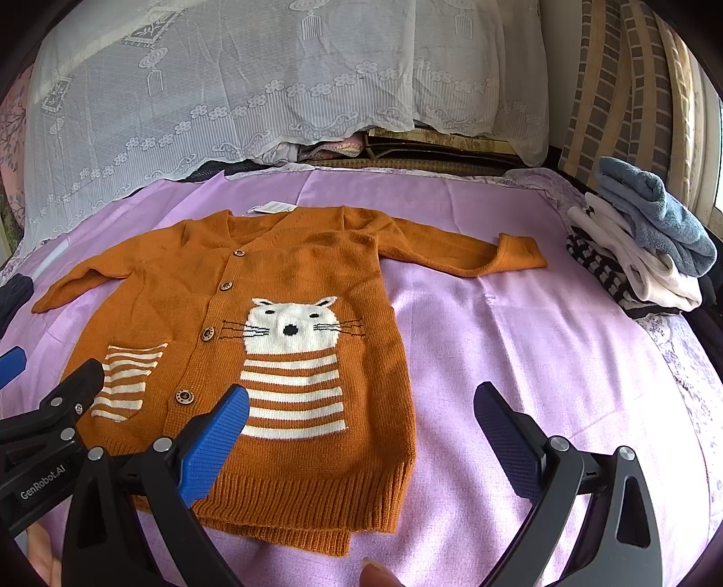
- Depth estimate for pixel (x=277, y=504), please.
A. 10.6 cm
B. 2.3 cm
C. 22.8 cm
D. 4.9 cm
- A
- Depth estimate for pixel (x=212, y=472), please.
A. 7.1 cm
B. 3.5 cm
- A
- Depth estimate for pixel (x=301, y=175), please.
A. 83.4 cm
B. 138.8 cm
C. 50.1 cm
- C
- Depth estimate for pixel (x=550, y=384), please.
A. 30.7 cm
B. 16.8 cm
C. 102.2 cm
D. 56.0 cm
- B
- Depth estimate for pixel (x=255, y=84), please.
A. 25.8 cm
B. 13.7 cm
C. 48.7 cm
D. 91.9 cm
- C
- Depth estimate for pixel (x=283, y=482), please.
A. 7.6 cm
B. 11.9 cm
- B
